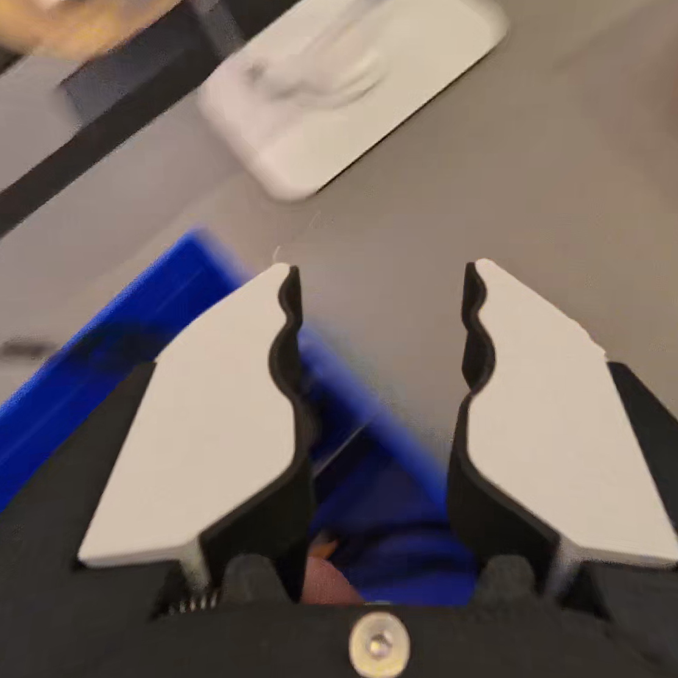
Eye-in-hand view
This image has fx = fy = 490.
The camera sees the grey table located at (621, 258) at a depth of 30.2 cm.
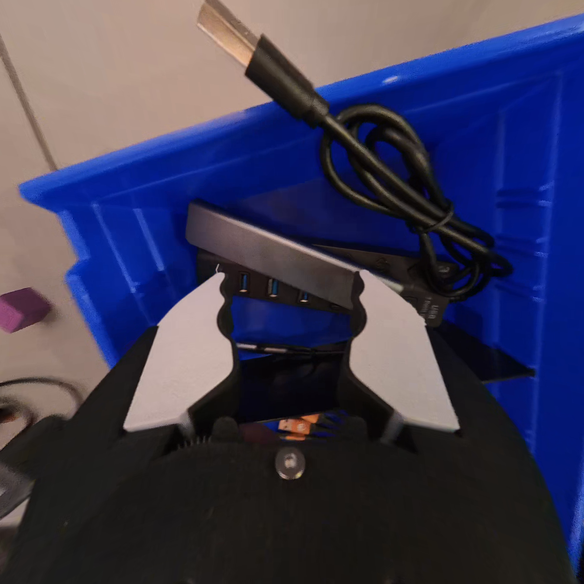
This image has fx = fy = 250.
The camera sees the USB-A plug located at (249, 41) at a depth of 5.9 cm.
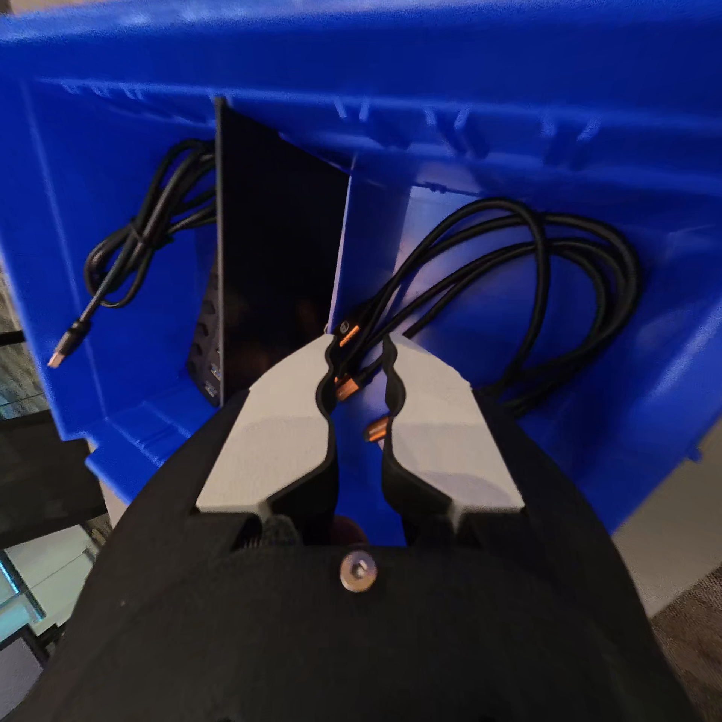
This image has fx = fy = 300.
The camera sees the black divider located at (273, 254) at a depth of 12.7 cm.
